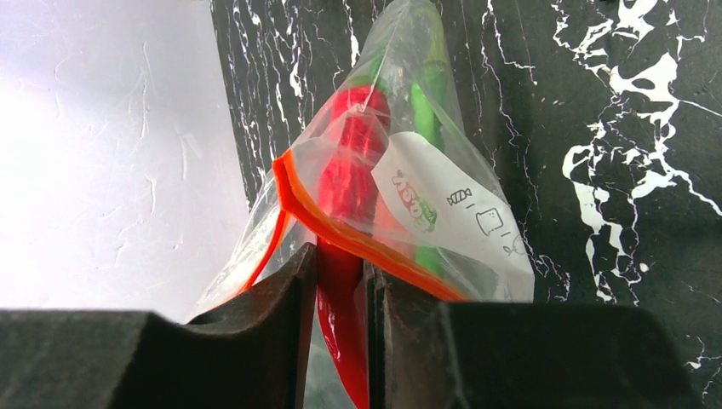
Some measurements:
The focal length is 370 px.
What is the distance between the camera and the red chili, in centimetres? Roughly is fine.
14 centimetres

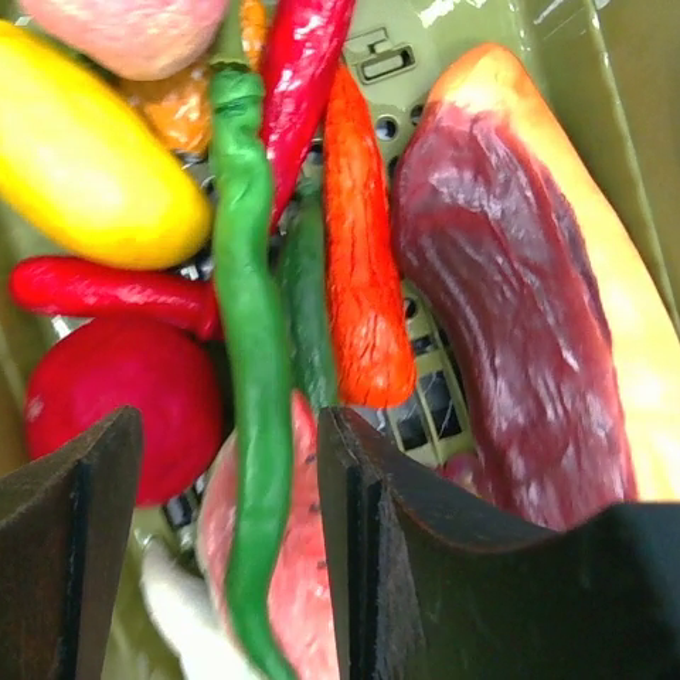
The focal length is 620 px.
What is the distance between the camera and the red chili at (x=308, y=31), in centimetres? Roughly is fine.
23 centimetres

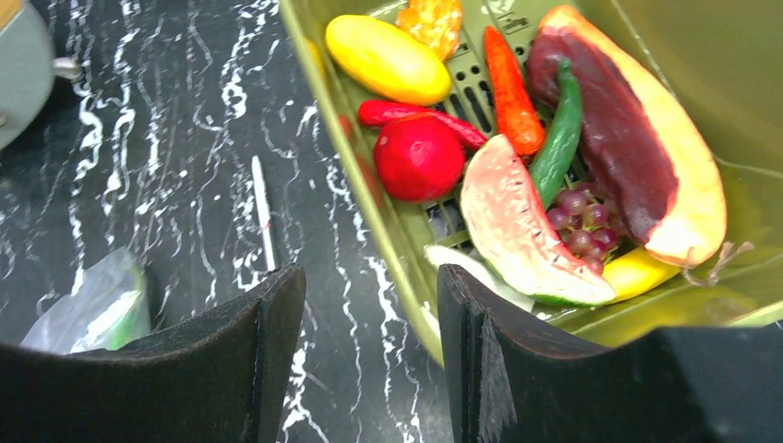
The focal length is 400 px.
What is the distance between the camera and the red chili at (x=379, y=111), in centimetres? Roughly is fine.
36 centimetres

